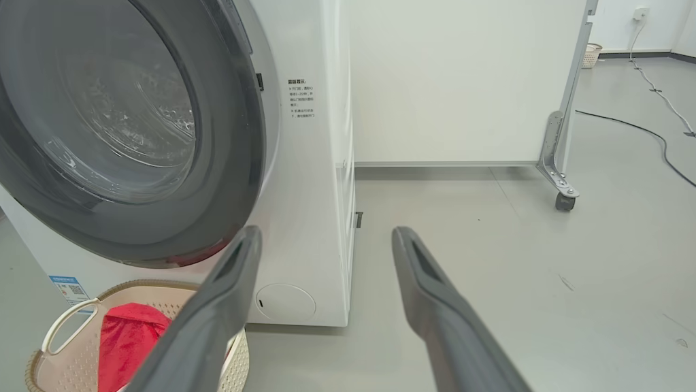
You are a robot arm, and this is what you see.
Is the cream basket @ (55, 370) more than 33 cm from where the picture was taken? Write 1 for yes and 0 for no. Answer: 1
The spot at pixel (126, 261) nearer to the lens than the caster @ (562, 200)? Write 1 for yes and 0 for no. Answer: 1
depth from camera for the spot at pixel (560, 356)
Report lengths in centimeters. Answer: 57.0 cm.
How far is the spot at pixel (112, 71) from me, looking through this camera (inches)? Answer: 16.3 in.
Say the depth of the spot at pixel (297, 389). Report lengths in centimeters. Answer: 51.1 cm.
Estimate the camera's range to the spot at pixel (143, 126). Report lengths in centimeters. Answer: 45.7 cm.
